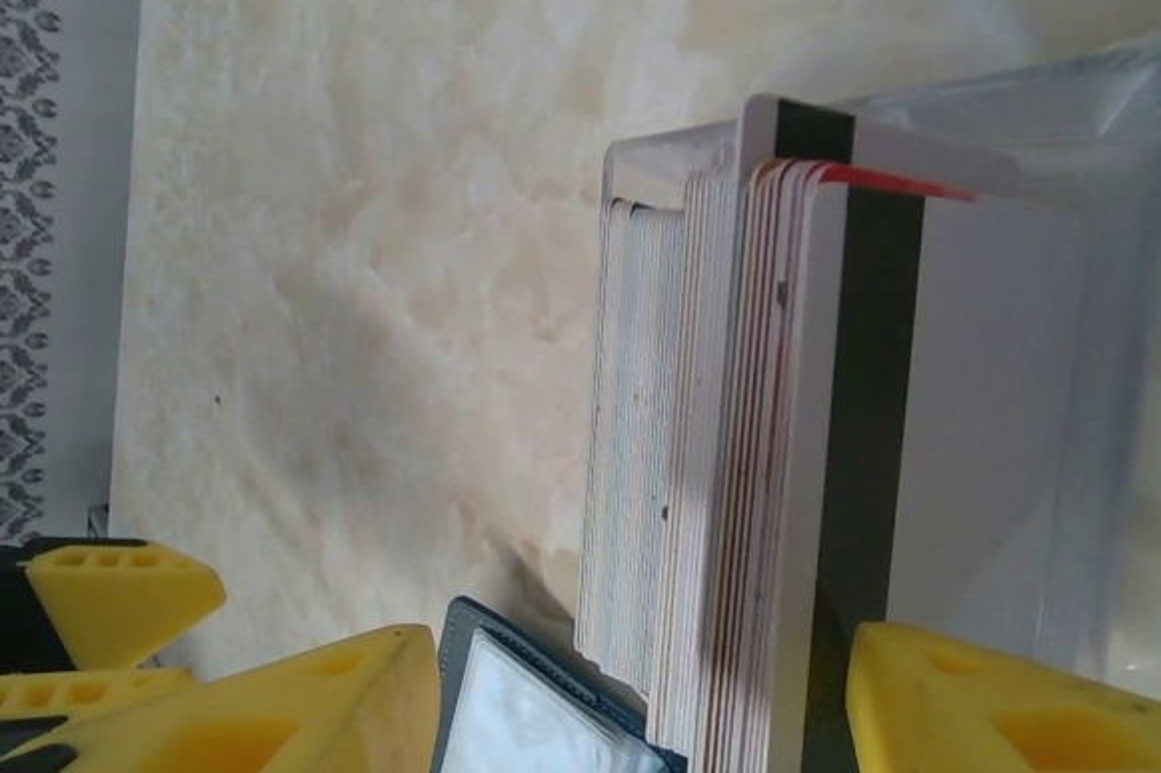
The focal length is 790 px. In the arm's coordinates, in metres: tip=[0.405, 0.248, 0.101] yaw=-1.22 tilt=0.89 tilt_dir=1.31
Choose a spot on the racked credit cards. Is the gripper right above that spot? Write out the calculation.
Racked credit cards: at (720, 478)
Where the gripper would land: (687, 647)
Gap right in the picture ≈ 0.005 m
Gap up in the picture ≈ 0.022 m
Picture right, in the arm's axes = (cos(yaw), sin(yaw)) = (cos(-1.22), sin(-1.22)) = (0.344, -0.939)
Picture up, in the arm's axes = (-sin(yaw), cos(yaw)) = (0.939, 0.344)
Move = gap right × picture right + gap up × picture up = 0.005 × (0.344, -0.939) + 0.022 × (0.939, 0.344) = (0.022, 0.003) m
New position = tip + move = (0.405, 0.248) + (0.022, 0.003) = (0.427, 0.251) m
Length of the move = √(0.022² + 0.003²) = 0.022 m
Lined up (within 0.02 m)? 0.022 ≥ 0.02, so no
